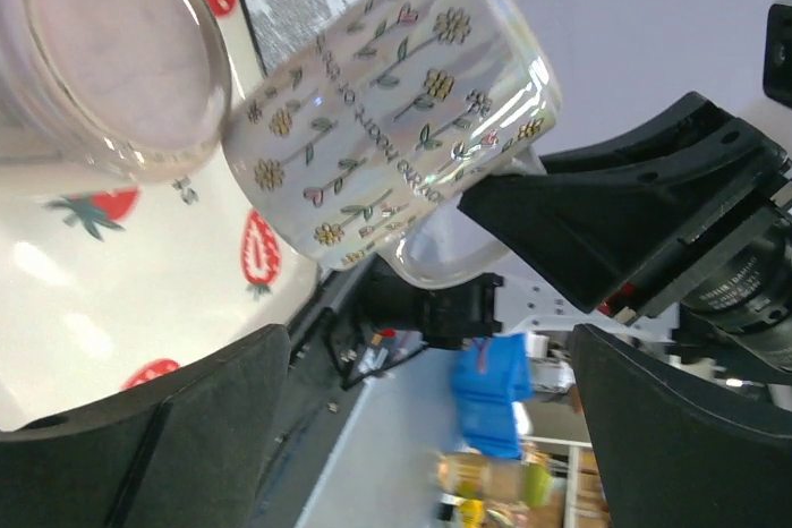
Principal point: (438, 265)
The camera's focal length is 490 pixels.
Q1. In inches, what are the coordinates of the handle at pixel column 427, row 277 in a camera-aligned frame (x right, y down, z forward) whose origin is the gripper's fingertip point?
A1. (-0.1, -0.5, 3.3)

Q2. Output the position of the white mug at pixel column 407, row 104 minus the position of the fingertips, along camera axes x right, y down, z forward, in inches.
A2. (-0.3, -2.9, 0.8)

